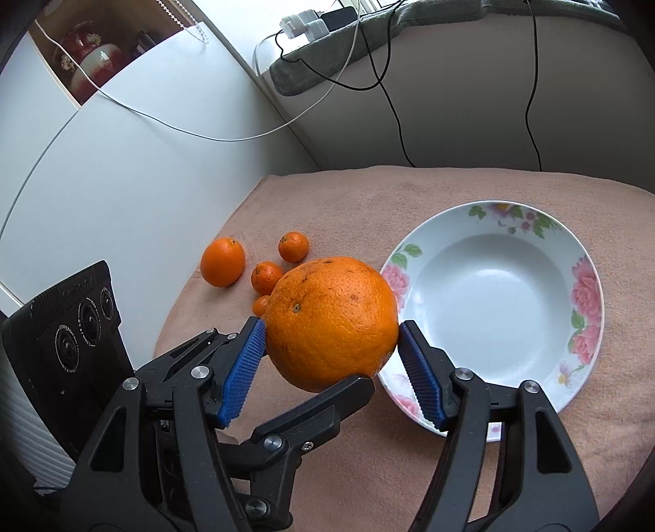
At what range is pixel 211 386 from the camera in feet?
0.23

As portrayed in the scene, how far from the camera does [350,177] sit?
34.9cm

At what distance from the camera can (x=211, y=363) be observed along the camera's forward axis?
0.08 m

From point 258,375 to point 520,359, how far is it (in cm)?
23.9

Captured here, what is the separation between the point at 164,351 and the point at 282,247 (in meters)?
0.30

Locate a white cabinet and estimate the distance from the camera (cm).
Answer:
(122, 172), 29.2 cm

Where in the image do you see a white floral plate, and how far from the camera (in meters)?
(491,295), 0.165 meters

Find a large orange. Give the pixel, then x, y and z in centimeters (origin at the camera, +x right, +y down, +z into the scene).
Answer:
[331,323], at (0.1, 2.7, 10.1)

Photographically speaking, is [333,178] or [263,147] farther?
[263,147]

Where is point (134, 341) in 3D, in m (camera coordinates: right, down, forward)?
(-0.356, 0.153, 0.339)

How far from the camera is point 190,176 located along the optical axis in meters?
0.39

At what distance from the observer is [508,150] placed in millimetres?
301

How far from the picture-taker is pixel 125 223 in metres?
0.31

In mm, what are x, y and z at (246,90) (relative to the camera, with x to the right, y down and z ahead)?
(-177, -358, 431)

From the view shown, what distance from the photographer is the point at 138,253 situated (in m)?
0.34

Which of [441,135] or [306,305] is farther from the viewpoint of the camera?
[441,135]

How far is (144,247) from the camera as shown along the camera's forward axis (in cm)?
34.6

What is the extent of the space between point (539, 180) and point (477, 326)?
6.86 inches

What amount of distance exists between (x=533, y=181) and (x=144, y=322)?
0.61m

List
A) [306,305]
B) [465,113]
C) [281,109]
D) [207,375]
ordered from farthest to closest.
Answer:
1. [281,109]
2. [465,113]
3. [306,305]
4. [207,375]
